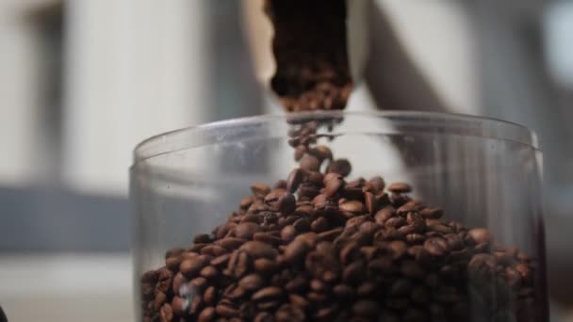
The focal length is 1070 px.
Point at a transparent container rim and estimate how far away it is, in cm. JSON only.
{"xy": [387, 116], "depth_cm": 37.6}
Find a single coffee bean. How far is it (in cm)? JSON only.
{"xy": [258, 249], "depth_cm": 35.1}
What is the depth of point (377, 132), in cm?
37.9
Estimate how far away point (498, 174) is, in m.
0.391
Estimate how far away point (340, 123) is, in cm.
37.7
